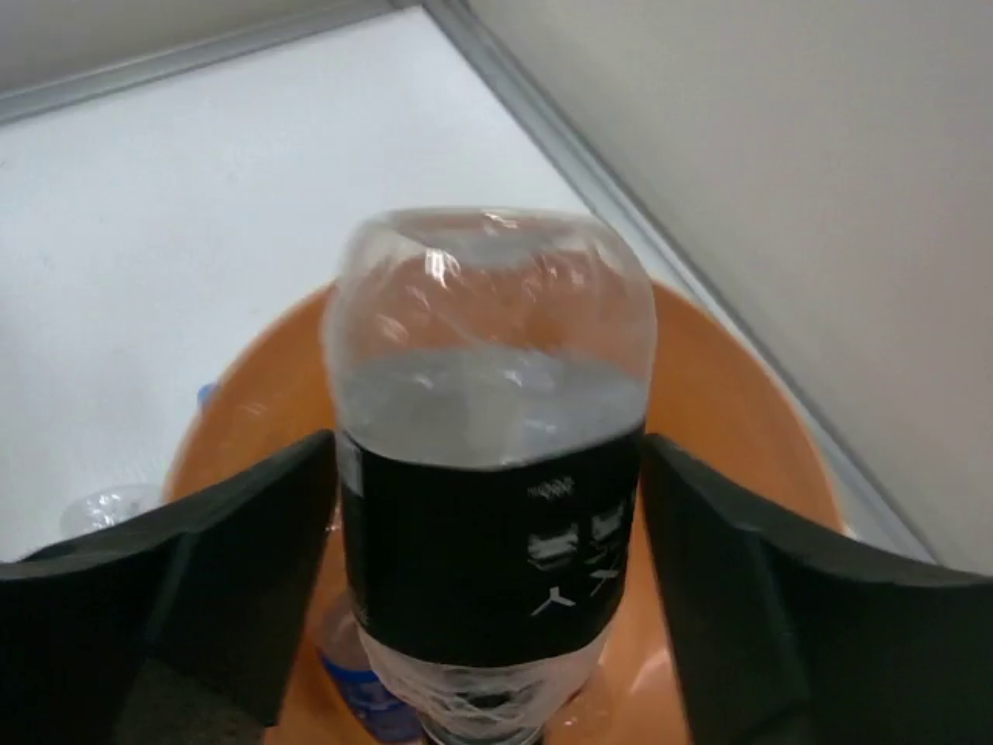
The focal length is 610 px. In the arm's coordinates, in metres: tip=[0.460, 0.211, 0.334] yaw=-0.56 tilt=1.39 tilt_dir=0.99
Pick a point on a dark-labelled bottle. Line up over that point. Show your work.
Dark-labelled bottle: at (489, 466)
Going straight down, the gripper lands at: (486, 446)
Gap right in the picture ≈ -0.002 m
Gap up in the picture ≈ -0.015 m
Picture right, in the arm's axes = (cos(yaw), sin(yaw)) = (cos(-0.56), sin(-0.56)) = (0.847, -0.531)
Picture up, in the arm's axes = (-sin(yaw), cos(yaw)) = (0.531, 0.847)
Move = gap right × picture right + gap up × picture up = -0.002 × (0.847, -0.531) + (-0.015) × (0.531, 0.847) = (-0.010, -0.012) m
Goal = tip + move = (0.460, 0.211) + (-0.010, -0.012) = (0.450, 0.199) m
Length of the move = √((-0.010)² + (-0.012)²) = 0.016 m
Lined up to begin with (within 0.02 m)? 0.016 < 0.02, so yes
